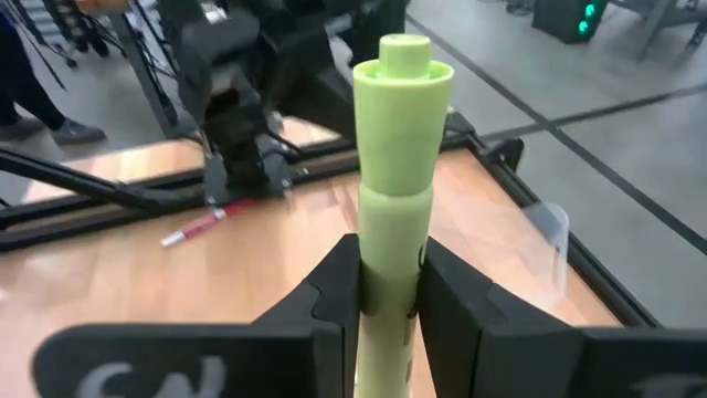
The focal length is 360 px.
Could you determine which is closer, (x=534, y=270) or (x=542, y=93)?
(x=534, y=270)

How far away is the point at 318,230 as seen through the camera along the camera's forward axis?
497 millimetres

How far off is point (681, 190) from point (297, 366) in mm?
2289

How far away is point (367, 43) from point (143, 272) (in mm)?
408

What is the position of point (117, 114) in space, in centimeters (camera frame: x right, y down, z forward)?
(-154.6, -52.9, 230.7)

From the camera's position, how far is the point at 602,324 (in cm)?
38.8

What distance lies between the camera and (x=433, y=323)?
0.269 feet

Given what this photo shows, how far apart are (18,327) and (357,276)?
1.731 ft

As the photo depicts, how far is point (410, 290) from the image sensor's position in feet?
0.289

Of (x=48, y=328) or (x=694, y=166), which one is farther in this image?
(x=694, y=166)

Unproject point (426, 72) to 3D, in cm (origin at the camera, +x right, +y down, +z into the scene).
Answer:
(1.4, -2.3, 6.7)

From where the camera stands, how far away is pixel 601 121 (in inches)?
83.39

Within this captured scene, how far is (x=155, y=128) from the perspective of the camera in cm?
216.4

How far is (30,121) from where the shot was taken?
7.217 feet

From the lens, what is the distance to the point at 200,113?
190 mm

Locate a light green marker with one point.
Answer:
[394,166]

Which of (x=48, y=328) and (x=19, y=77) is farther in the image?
(x=19, y=77)

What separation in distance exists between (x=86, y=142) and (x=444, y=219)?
2.395m
